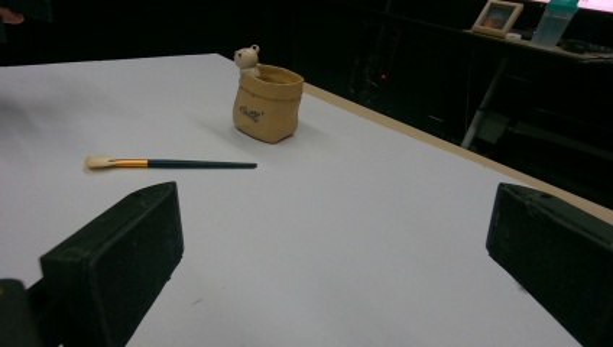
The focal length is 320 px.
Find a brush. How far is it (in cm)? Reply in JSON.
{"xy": [99, 162], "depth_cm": 29.7}
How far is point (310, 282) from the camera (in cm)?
22.7
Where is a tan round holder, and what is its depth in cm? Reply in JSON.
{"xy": [269, 94], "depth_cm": 35.9}
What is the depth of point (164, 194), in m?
0.078
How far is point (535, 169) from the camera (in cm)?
95.1
